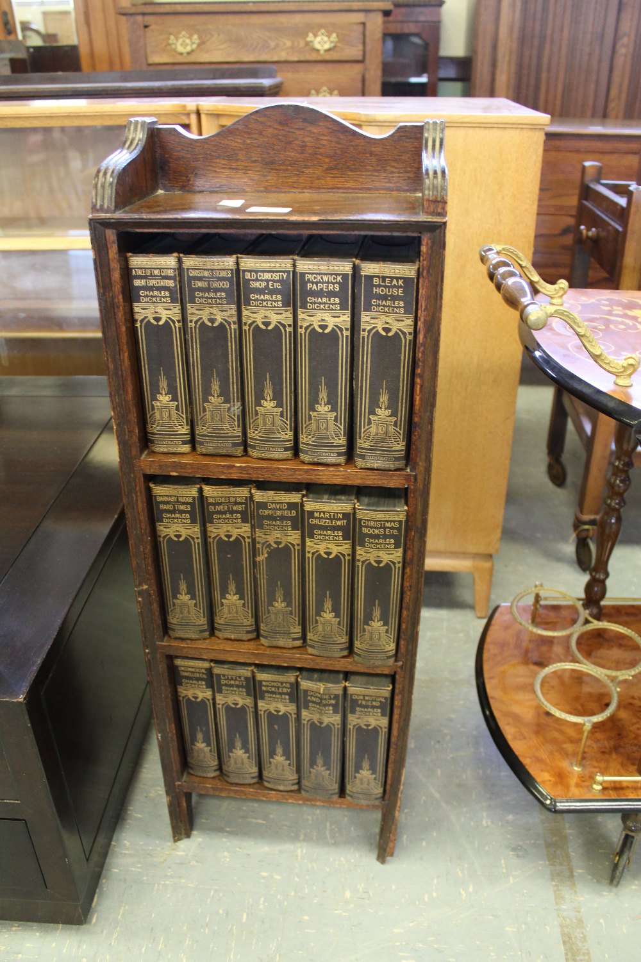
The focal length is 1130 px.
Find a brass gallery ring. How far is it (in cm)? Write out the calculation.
Location: (577, 717)
Endpoints: (534, 678), (615, 707)
Apparent span = sqrt((615 - 534)**2 + (707 - 678)**2) = 86 px
Real span ~ 9.5 cm
Depth = focal length * real span / apparent span = 1130 * 9.5 / 86 = 124.8 cm
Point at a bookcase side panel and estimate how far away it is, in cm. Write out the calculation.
Location: (416, 523)
Endpoints: (382, 860), (435, 230)
Apparent span = sqrt((435 - 382)**2 + (860 - 230)**2) = 632 px
Real span ~ 62.5 cm
Depth = focal length * real span / apparent span = 1130 * 62.5 / 632 = 111.7 cm
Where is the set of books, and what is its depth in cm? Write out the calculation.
Location: (278, 346)
Endpoints: (136, 338), (410, 355)
Apparent span = sqrt((410 - 136)**2 + (355 - 338)**2) = 275 px
Real span ~ 26.3 cm
Depth = focal length * real span / apparent span = 1130 * 26.3 / 275 = 108.1 cm
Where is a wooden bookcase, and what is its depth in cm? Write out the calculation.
Location: (315, 202)
Endpoints: (258, 796), (269, 109)
Apparent span = sqrt((269 - 258)**2 + (796 - 109)**2) = 687 px
Real span ~ 69.4 cm
Depth = focal length * real span / apparent span = 1130 * 69.4 / 687 = 114.2 cm
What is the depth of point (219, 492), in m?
1.154
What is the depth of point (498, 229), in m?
1.456
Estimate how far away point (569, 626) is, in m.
1.515
